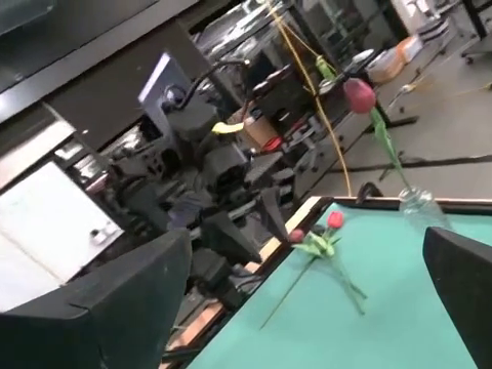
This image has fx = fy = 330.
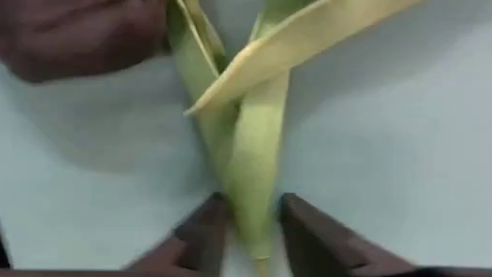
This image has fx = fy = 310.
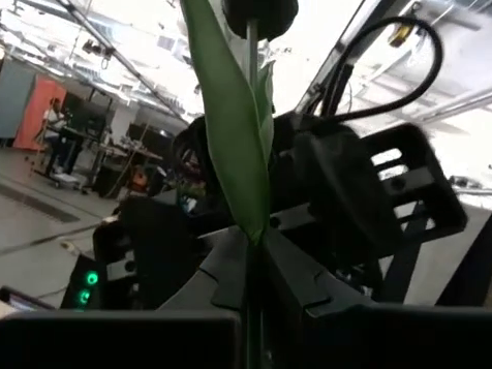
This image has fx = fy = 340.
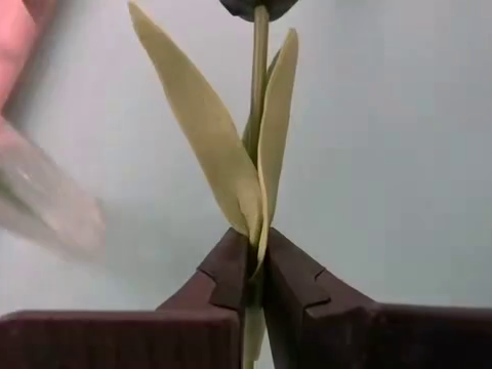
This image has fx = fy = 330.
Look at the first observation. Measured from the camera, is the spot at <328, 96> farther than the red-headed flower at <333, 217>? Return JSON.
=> {"result": true}
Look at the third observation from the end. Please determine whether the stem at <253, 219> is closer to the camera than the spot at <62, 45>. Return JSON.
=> {"result": false}
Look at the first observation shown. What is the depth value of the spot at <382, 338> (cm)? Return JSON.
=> {"result_cm": 48}
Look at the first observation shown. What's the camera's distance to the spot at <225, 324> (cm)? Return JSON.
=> {"result_cm": 80}
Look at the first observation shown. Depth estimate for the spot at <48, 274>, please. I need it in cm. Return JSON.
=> {"result_cm": 304}
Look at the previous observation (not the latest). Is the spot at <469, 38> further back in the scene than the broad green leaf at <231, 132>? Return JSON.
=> {"result": true}
